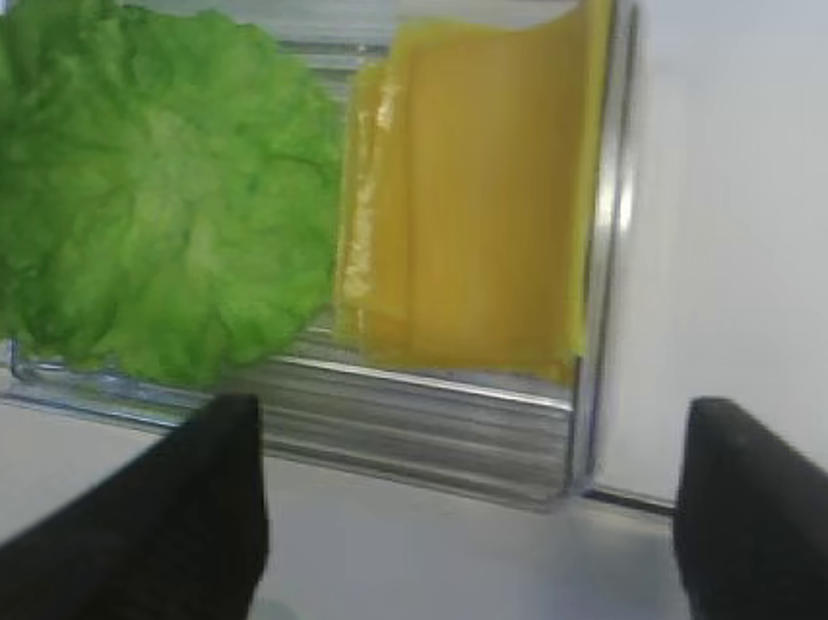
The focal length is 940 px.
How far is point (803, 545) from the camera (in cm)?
8.3
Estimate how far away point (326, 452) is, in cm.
30.7
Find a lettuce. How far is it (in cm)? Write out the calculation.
Position in the image: (117, 171)
Endpoints: (80, 367), (143, 9)
Size in pixels = √((143 - 80)² + (367 - 9)²) = 364 px
True size ≈ 11.7 cm
Depth = focal length × true size / size in pixels = 940 × 11.7 / 364 = 30.2 cm
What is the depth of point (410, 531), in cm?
30.8
